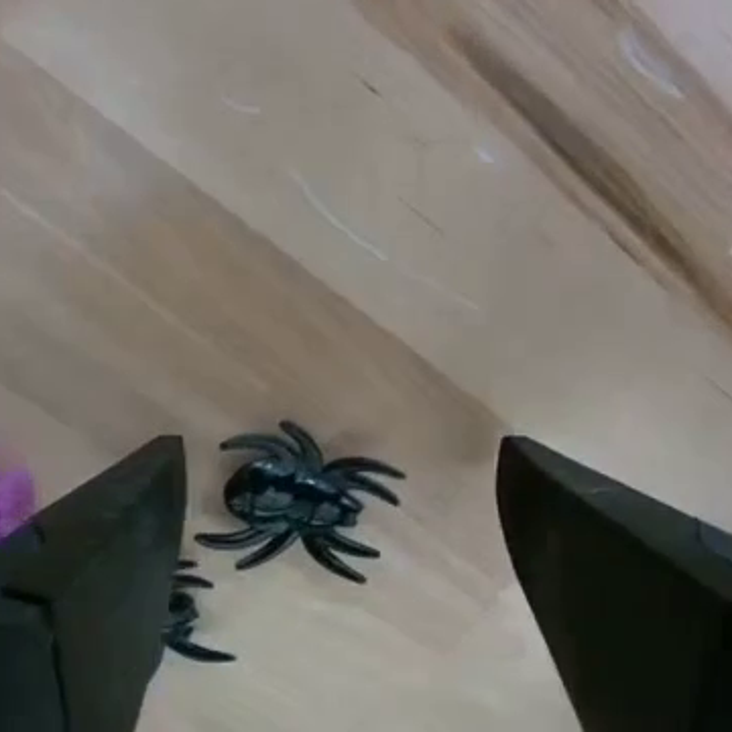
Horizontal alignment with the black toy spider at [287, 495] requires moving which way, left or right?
left
